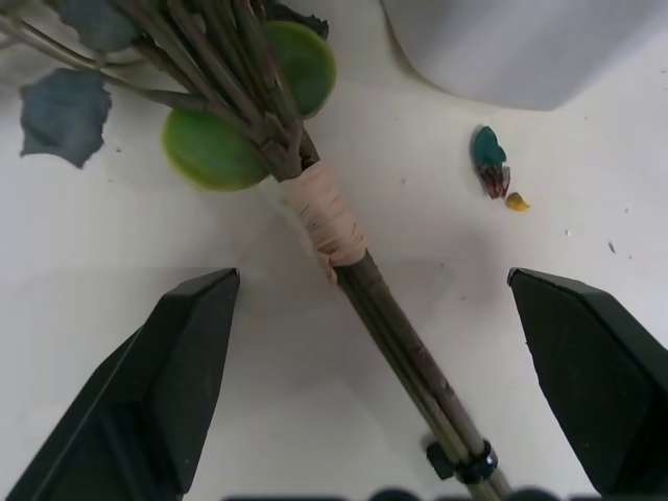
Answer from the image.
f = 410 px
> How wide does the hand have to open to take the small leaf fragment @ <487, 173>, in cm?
1.1 cm
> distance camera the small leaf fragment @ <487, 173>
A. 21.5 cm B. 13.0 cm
B
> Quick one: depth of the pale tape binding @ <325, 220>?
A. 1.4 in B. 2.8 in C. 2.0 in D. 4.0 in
D
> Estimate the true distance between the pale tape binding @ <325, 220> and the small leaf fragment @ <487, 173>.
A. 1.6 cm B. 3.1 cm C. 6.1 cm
C
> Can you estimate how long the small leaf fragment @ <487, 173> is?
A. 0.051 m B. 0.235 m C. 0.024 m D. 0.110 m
C
